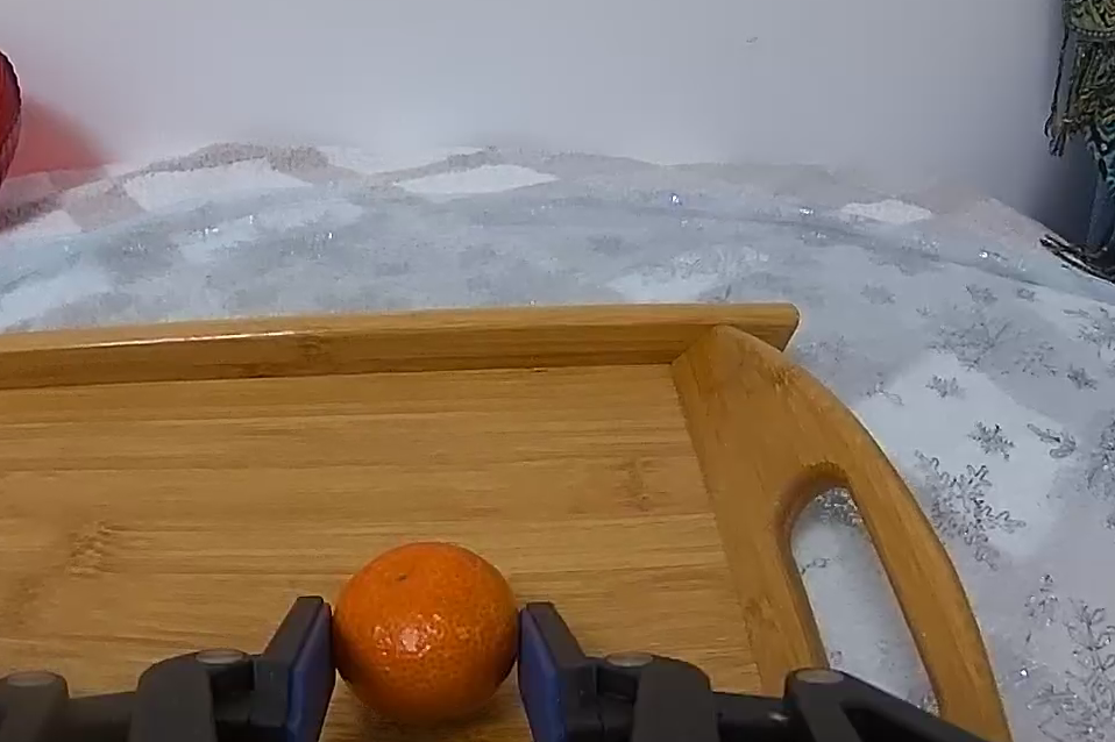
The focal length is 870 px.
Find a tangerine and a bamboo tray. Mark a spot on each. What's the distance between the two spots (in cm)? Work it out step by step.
Tangerine: at (426, 629), depth ~ 13.5 cm
Bamboo tray: at (97, 503), depth ~ 23.7 cm
Difference across the image ~ 9.6 cm
Depth difference = 23.7 - 13.5 = 10.2 cm
Straight-line distance = sqrt(difference across the image**2 + depth difference**2) = sqrt(9.6**2 + 10.2**2) = 14.0 cm
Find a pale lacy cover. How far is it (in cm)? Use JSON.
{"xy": [1092, 482], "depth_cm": 22.9}
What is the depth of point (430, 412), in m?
0.260
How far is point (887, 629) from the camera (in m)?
0.180
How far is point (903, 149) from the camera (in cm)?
53.8
